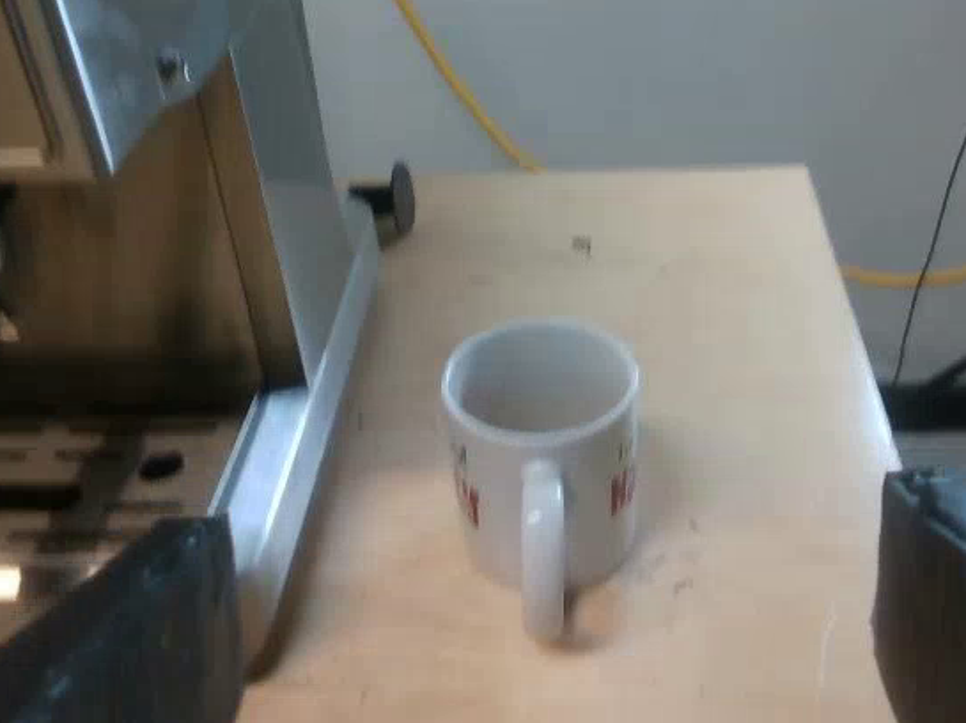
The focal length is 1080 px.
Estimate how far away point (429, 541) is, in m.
0.50
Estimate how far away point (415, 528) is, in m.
0.50
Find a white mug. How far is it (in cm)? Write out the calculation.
Position in the image: (541, 450)
Endpoints: (456, 487), (636, 471)
Size in the image = sqrt((636 - 456)**2 + (487 - 471)**2) = 181 px
Actual size ~ 7.5 cm
Distance = focal length * actual size / size in the image = 1080 * 7.5 / 181 = 44.8 cm
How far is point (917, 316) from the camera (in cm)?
132.5
